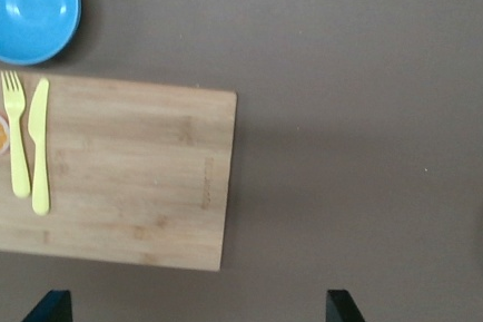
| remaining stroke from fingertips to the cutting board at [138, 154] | 38 centimeters. |
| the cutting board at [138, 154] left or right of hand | Left. |
